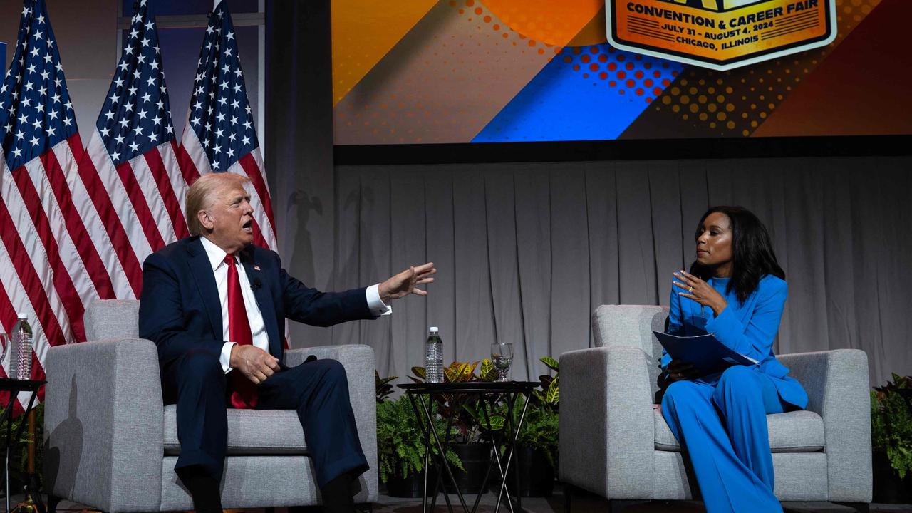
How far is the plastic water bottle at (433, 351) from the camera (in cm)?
326.0
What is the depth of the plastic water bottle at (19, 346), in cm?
335.4
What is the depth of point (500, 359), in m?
3.059
